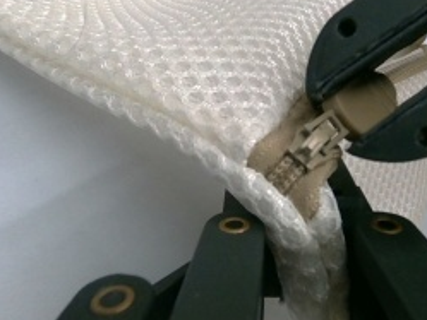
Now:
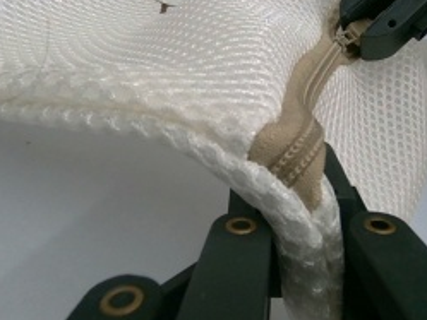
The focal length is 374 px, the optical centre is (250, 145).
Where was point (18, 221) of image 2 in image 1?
[106, 145]
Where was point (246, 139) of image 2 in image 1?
moved
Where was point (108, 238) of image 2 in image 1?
[182, 180]
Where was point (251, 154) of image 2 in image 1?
moved
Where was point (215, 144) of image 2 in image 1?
moved
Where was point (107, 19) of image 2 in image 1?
out of view
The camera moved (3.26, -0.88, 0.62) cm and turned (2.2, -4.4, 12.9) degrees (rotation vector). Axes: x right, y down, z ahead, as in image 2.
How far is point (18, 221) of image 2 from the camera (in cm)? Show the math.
Same point in image 1: (106, 145)
Lens distortion: small
With the camera's turn undone = (106, 145) rotated by (-2.2, 4.4, -12.9) degrees = (143, 187)
Disparity in x = 143 − 18 = 125 px
Pixels from centre = 143 − 250 = -107 px
Depth = (focal length × move right − pixels from centre × move ahead) / disparity = (374 × 3.26 − (-107) × 0.62) / 125 = (1219.24 − (-66.34)) / 125 = 1285.58 / 125 = 10.3 cm
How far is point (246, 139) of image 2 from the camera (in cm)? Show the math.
Same point in image 1: it moved, so can't triangulate
Depth by eye ≈ 7.2 cm
